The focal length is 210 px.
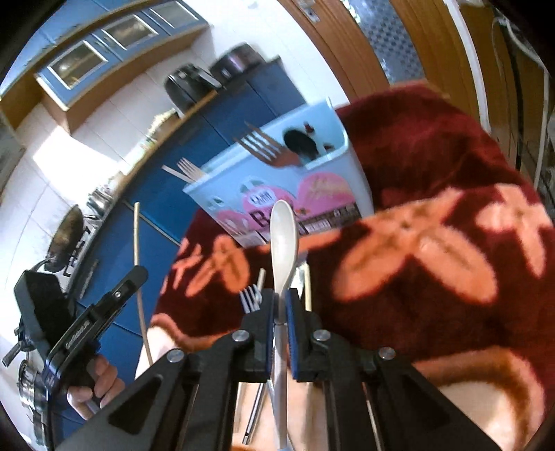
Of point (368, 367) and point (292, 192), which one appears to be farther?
point (292, 192)

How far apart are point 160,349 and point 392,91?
634 millimetres

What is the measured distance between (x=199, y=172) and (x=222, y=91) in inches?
31.67

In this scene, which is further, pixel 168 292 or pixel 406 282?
pixel 168 292

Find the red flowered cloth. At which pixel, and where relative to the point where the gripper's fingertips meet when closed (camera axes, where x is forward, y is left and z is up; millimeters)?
(434,180), offset (49, -168, 101)

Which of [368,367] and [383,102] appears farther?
[383,102]

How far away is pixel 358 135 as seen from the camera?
0.28 meters

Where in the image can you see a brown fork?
[264,146]

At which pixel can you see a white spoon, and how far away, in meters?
(284,232), 0.136 meters

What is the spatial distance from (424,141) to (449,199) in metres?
0.10

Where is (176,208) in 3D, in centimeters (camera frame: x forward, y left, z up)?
(70.1, 37.0, 11.6)

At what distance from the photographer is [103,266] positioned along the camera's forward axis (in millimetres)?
512

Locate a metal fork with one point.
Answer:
[250,299]

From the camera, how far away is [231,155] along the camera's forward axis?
0.817ft

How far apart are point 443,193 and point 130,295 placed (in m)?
0.33

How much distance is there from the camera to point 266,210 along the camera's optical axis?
219 millimetres

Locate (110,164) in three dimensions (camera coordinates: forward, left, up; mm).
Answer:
(846, 925, 419)

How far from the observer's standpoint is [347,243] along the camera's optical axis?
192 mm

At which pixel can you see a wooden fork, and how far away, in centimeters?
(189, 168), 24.9 centimeters

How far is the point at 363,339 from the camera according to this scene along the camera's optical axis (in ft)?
0.43

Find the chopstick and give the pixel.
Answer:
(137,236)

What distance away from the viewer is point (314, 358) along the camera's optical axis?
6.9 cm

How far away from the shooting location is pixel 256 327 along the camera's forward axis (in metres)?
0.09
